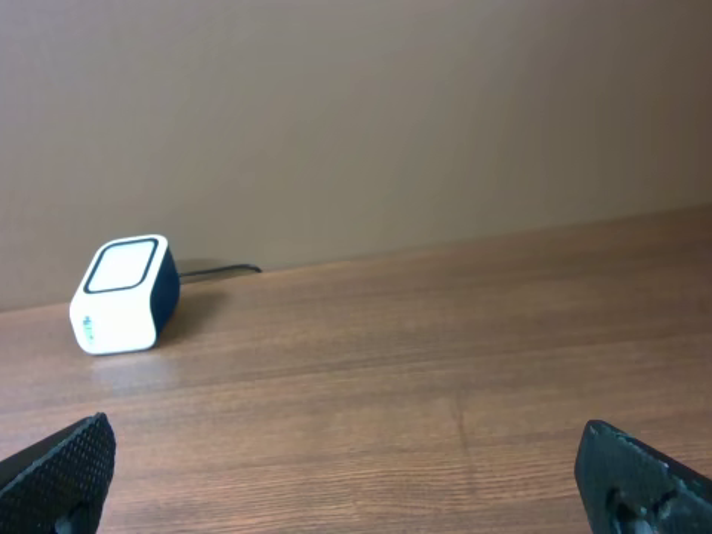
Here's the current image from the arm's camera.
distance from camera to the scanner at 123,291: 49 cm
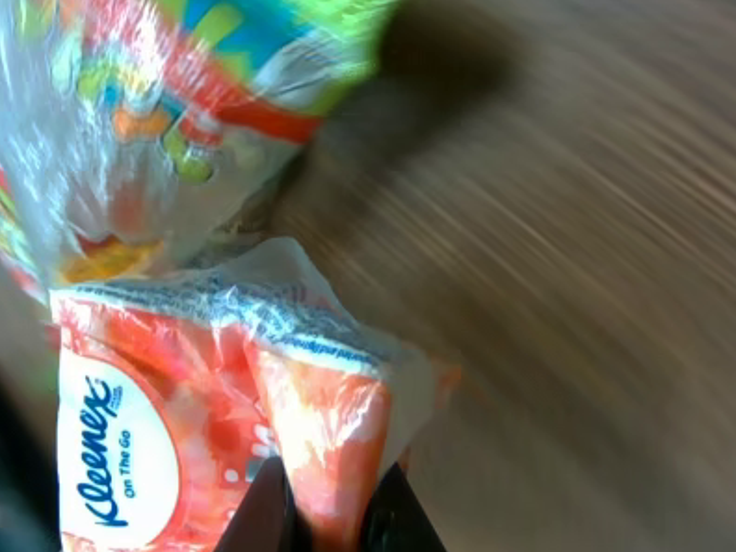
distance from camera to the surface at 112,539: 11 cm
